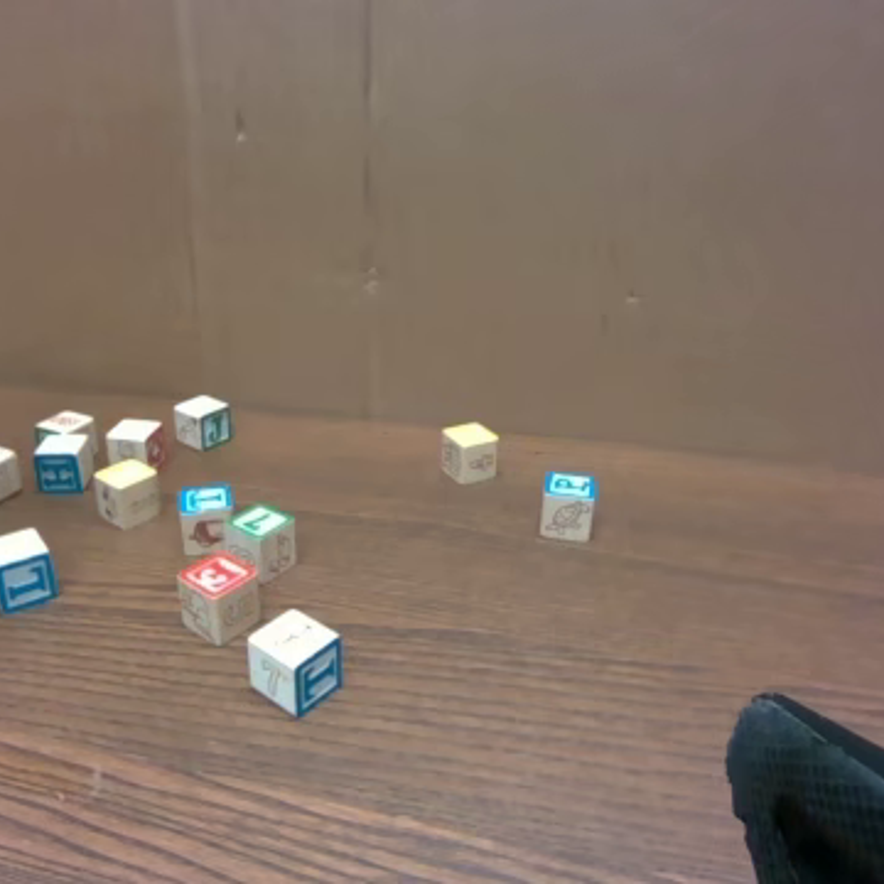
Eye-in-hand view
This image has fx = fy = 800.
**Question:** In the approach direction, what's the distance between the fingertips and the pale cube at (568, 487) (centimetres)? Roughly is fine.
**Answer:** Approximately 35cm

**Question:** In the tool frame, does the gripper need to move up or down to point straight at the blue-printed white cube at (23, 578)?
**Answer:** Down

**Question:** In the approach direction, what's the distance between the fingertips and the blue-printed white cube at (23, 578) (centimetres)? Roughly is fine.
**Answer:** Approximately 28cm

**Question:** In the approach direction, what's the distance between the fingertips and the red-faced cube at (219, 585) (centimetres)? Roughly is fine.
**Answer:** Approximately 26cm

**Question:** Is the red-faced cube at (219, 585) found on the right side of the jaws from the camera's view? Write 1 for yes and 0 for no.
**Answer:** 0

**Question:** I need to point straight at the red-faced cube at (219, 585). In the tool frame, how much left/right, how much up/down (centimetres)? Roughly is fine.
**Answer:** 7cm to the left, 16cm down

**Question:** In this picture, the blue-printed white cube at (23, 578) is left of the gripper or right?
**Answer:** Left

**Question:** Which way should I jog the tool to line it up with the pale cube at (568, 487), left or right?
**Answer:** Right

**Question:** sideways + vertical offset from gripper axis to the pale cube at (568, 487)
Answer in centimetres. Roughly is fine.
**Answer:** 13cm to the right, 15cm down

